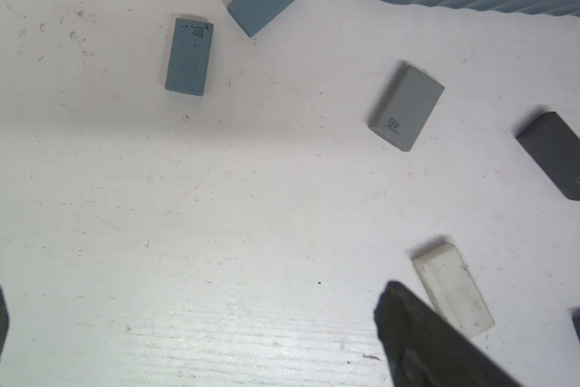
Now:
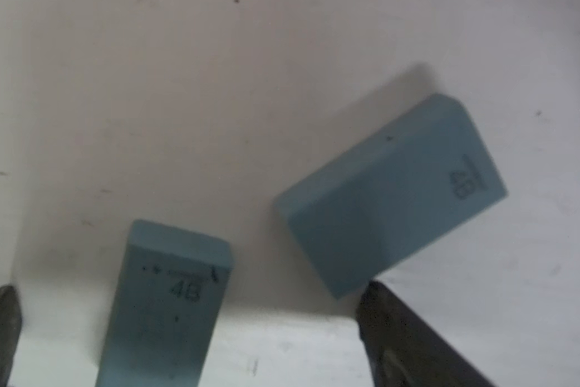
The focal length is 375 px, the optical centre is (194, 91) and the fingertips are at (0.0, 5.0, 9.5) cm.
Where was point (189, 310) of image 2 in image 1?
[199, 41]
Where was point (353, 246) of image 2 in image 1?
[251, 13]
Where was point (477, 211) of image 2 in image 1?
out of view
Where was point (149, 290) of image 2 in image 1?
[184, 34]
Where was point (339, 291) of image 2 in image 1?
[251, 34]
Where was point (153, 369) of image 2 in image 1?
[187, 67]
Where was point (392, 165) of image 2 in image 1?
out of view
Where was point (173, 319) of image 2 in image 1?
[193, 45]
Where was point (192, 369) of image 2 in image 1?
[202, 65]
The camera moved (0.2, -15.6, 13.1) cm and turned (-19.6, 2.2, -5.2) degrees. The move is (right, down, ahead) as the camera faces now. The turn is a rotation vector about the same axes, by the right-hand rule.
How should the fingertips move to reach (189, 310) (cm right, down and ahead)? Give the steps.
Same point in image 1: (199, 41)
Lens distortion: small
Corrected for the turn = (199, 41) rotated by (19.6, -2.2, 5.2) degrees = (196, -101)
Parallax in y = -101 - 310 = -411 px
Pixels from centre = -101 - 91 = -192 px
Depth = (focal length × move down - pixels from centre × move ahead) / parallax = (375 × (-15.6) - (-192) × 13.1) / (-411) = (-5850 - (-2515.2)) / (-411) = -3334.8 / (-411) = 8.1 cm
Right of the camera ≈ -0.1 cm
Down from the camera ≈ 4.4 cm
From the fingertips = (right, down, depth) - fingertips = (-0.1, 4.4, 8.1) - (0.0, 5.0, 9.5) = (-0.1, -0.6, -1.4) cm
Between the fingers? maybe
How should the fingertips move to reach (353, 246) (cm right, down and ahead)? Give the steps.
Same point in image 1: (251, 13)
Lens distortion: small
Corrected for the turn = (251, 13) rotated by (19.6, -2.2, 5.2) degrees = (257, -130)
Parallax in y = -130 - 246 = -376 px
Pixels from centre = -130 - 91 = -221 px
Depth = (focal length × move down - pixels from centre × move ahead) / parallax = (375 × (-15.6) - (-221) × 13.1) / (-376) = (-5850 - (-2895.1)) / (-376) = -2954.9 / (-376) = 7.9 cm
Right of the camera ≈ 3.3 cm
Down from the camera ≈ 3.0 cm
From the fingertips = (right, down, depth) - fingertips = (3.3, 3.0, 7.9) - (0.0, 5.0, 9.5) = (3.3, -2.0, -1.6) cm
Between the fingers? no
